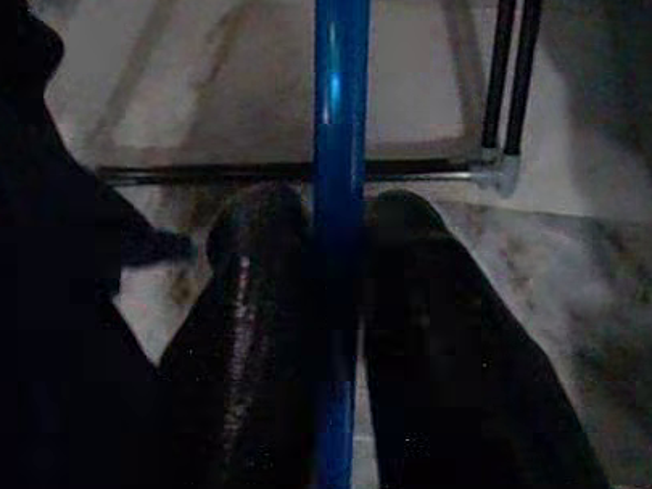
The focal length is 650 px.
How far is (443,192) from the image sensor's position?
0.816 metres

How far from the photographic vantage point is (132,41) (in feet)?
3.100

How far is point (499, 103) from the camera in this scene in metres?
0.735

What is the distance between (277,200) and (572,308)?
746mm

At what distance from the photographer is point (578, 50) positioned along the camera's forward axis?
33.84 inches

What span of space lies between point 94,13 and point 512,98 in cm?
64.9

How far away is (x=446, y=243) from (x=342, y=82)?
0.91 inches

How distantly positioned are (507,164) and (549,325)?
0.186 metres

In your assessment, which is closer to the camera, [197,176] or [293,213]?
[293,213]

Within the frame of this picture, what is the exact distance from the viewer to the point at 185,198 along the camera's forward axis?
834 mm

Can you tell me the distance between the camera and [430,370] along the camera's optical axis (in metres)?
0.065

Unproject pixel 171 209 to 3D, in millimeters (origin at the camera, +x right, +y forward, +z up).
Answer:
(-199, 833, 45)

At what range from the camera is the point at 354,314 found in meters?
0.086

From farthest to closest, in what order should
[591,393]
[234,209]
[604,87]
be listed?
[604,87] → [591,393] → [234,209]

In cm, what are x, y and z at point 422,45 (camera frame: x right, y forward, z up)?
(13.0, 87.7, 26.8)

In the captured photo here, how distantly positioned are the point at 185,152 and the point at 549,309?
1.608 feet

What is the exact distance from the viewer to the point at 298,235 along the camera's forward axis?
78 millimetres

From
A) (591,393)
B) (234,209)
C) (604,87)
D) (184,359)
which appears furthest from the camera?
(604,87)

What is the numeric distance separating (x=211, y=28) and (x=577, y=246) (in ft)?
1.878

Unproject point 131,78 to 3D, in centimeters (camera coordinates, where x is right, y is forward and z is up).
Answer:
(-28.3, 92.2, 24.2)

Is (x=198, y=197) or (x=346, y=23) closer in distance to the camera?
(x=346, y=23)

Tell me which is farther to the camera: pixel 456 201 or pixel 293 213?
pixel 456 201

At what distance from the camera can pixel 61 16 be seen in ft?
3.203
